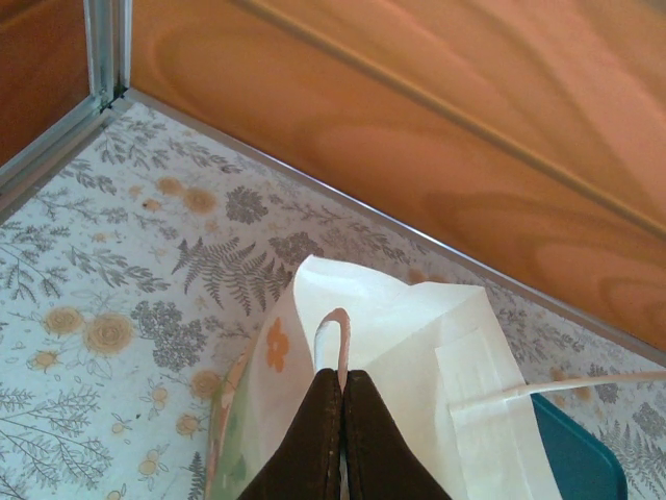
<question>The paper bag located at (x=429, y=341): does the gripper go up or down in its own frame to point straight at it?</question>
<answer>down</answer>
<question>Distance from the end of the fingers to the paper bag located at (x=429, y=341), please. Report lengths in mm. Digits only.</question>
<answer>167</answer>
